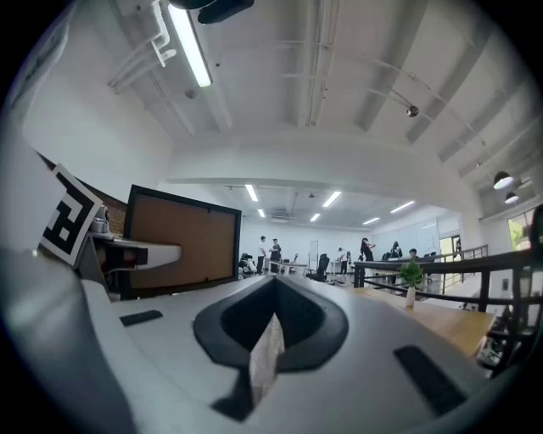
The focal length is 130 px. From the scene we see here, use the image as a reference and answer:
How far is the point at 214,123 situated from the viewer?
223.0 cm

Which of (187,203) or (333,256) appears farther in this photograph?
(333,256)

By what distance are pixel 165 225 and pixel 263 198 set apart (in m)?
5.625

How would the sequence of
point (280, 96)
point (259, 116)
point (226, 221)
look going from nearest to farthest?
point (226, 221), point (280, 96), point (259, 116)

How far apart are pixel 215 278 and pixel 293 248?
238.38 inches

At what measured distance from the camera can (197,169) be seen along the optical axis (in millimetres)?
2104

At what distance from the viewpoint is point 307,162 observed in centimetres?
201.2

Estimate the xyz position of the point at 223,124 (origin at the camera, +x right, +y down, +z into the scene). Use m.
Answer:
(-0.975, -1.703, 2.036)

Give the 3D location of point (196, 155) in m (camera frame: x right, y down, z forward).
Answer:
(-1.568, -1.168, 2.190)

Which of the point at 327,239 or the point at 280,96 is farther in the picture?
the point at 327,239

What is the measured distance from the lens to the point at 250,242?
242.73 inches

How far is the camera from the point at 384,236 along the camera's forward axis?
5136 millimetres

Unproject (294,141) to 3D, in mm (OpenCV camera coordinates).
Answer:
(358, -1311, 2134)

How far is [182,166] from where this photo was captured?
215.1cm

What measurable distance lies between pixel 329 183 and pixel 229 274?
2006 mm

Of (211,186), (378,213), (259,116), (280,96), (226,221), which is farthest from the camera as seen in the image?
(378,213)

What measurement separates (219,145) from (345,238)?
255.38 inches

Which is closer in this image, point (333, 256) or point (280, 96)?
point (280, 96)

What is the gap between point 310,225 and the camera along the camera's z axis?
20.325 feet

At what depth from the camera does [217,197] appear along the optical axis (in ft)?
14.799

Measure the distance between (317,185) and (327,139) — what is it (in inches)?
39.68

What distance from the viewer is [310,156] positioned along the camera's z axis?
204.3 centimetres

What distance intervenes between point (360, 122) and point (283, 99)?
168.6 cm
